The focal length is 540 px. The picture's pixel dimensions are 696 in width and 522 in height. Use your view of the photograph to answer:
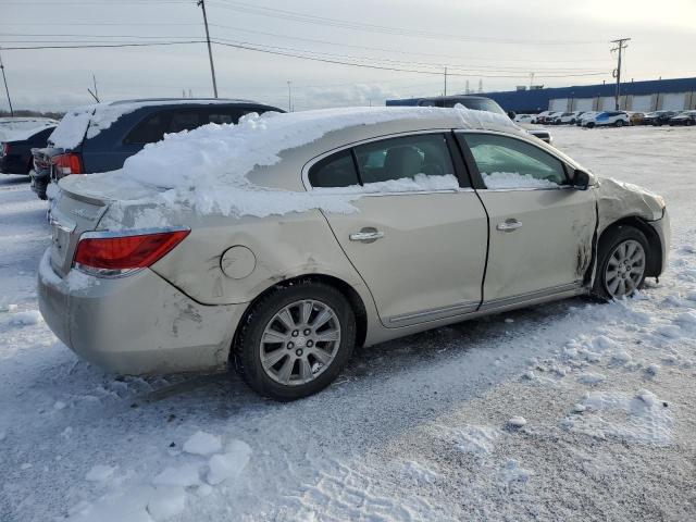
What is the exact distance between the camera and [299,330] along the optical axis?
3053 millimetres

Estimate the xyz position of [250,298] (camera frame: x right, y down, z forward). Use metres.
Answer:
(-0.51, 0.20, 2.85)

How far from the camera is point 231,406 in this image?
123 inches

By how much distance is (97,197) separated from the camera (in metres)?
2.87

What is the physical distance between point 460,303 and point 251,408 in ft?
4.91

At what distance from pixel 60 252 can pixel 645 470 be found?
3.18 metres

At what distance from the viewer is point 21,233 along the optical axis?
26.9 feet

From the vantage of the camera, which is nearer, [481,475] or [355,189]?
[481,475]

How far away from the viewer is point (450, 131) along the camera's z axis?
142 inches

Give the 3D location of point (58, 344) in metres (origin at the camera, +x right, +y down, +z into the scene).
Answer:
(-2.14, 0.62, 4.00)

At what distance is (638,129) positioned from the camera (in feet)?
134

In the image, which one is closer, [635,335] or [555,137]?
[635,335]

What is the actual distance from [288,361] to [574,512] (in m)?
1.59

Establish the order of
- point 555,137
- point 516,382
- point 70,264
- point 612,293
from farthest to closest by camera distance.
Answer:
point 555,137 → point 612,293 → point 516,382 → point 70,264

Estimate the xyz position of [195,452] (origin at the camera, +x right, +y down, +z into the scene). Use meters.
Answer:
(-0.76, 0.95, 2.68)

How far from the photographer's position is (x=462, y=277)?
11.6 ft

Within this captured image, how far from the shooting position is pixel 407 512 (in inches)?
89.0

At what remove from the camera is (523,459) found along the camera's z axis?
2598 millimetres

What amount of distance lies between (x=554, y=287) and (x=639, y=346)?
2.25ft

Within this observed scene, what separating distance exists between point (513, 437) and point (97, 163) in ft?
20.1

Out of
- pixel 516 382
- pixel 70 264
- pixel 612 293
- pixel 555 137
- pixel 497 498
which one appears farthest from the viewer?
pixel 555 137

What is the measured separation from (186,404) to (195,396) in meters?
0.09
